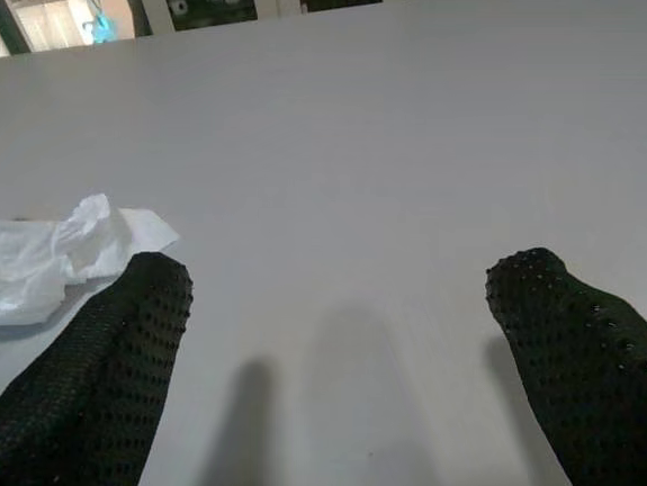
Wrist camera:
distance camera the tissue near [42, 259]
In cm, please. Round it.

16 centimetres

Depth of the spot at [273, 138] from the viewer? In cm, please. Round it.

26 centimetres

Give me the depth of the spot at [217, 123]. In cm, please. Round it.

29 centimetres

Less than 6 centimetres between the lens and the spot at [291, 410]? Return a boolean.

false

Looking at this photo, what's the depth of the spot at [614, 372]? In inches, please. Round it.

3 inches

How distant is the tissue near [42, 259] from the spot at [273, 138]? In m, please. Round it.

0.14 metres

